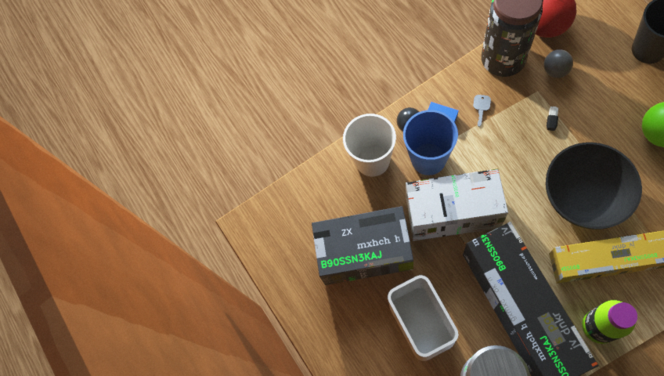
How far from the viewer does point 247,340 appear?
3.379 feet

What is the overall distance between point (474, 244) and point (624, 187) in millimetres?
239

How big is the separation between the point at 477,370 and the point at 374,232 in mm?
227

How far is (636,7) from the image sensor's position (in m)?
1.003

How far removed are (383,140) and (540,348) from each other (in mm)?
365

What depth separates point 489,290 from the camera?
833mm

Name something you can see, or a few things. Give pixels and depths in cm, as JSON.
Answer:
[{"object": "box", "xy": [527, 305], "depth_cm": 79.9}, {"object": "ball", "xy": [558, 63], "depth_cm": 94.2}]

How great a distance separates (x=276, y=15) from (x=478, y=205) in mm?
1151

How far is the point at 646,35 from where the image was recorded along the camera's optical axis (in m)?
0.909

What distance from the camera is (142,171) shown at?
1.687m

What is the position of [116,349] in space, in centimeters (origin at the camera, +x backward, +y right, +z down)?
(-46.5, -15.9, 11.9)

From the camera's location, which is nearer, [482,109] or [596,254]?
[596,254]

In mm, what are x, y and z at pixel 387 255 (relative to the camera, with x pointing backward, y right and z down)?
(-850, 76, 92)

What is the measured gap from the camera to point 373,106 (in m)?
1.672

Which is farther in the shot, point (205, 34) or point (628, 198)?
point (205, 34)

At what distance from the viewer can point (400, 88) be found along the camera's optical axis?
5.512ft

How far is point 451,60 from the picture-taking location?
1691 mm
